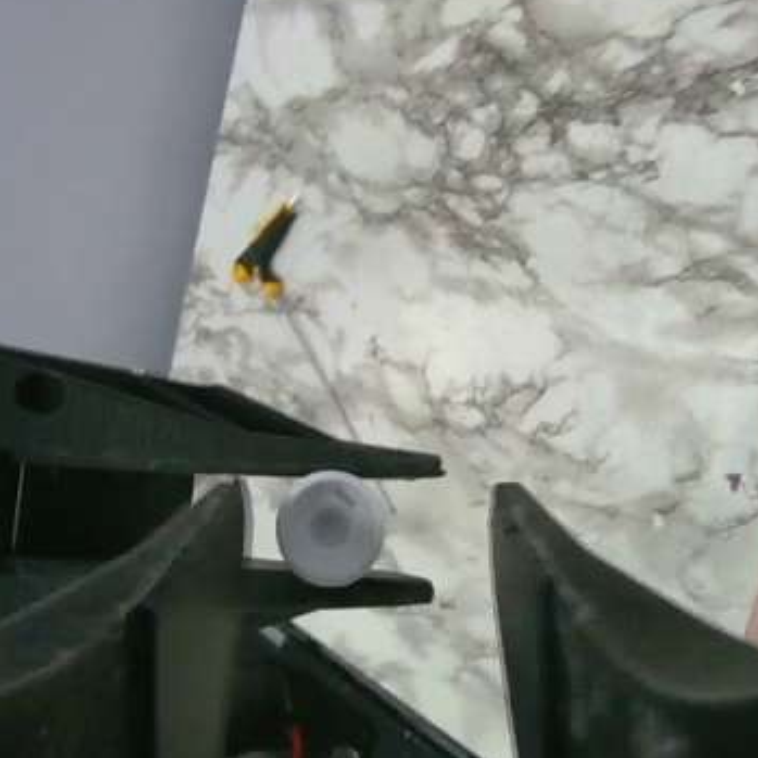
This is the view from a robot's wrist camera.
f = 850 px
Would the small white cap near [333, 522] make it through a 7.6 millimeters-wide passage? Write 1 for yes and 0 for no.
0
